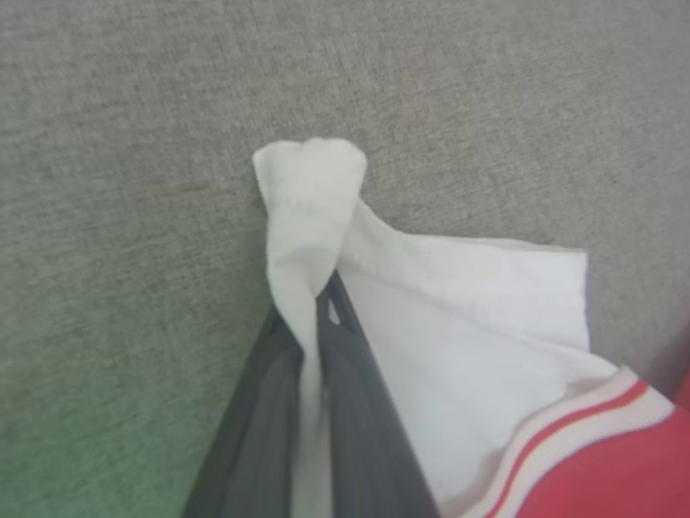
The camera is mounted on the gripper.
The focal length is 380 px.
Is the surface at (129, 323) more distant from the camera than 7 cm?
Yes

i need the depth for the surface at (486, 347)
Approx. 12.3 cm

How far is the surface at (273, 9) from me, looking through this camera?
Approx. 10.6 cm

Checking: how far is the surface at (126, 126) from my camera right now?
Approx. 9.2 cm

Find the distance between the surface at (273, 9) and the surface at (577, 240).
Approx. 13.0 cm

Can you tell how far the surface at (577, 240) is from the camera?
Approx. 14.4 cm

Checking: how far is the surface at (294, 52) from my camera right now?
Approx. 10.8 cm

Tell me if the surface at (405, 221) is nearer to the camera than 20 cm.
Yes

